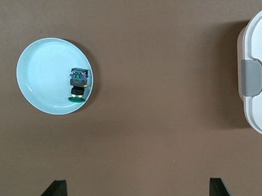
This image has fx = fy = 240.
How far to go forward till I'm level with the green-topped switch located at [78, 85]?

around 401 mm

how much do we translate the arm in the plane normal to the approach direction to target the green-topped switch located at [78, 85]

left 168 mm, then up 43 mm

